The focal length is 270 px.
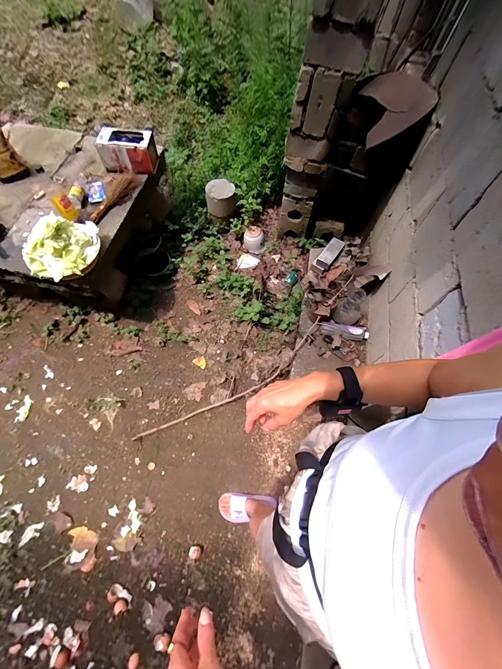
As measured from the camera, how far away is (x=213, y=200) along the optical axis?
6.198 feet

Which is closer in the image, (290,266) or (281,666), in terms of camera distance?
(281,666)

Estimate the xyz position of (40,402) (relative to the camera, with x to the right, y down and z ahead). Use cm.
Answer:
(-116.4, 37.8, 151.5)

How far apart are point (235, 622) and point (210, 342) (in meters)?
1.293

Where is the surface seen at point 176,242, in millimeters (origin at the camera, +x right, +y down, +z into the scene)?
(-539, -667, 1988)

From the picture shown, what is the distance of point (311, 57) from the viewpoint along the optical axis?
115.5 centimetres

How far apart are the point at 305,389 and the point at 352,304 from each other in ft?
3.353

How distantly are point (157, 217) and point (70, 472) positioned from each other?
1592 mm

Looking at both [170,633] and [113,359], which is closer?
[170,633]

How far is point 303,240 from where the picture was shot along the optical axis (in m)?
2.056

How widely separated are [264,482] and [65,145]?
221.0 cm

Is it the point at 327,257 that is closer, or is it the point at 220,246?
the point at 327,257

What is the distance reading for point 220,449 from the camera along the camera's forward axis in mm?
1440

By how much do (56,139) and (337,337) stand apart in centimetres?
195.9

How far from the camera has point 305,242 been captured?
6.767ft

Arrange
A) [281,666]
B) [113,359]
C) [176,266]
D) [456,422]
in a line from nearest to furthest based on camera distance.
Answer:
[456,422], [281,666], [113,359], [176,266]

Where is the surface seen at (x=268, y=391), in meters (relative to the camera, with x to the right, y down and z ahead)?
(0.031, 0.102, 0.487)

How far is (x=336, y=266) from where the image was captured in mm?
1759

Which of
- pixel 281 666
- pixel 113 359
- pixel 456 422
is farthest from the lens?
pixel 113 359

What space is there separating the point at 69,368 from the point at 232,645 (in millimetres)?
1523

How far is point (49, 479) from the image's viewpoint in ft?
4.430

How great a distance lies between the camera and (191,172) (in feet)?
6.865

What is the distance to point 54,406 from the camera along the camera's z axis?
1.503 m
